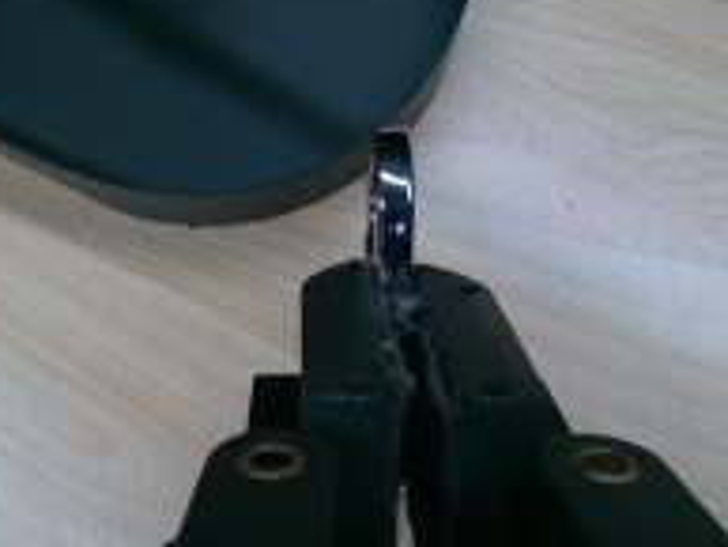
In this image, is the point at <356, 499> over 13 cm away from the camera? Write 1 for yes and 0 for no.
0
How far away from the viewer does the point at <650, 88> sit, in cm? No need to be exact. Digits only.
25
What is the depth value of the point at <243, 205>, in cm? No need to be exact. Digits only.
22
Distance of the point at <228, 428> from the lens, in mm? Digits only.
227
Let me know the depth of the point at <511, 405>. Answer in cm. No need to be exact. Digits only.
8
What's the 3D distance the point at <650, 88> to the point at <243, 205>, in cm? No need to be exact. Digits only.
13
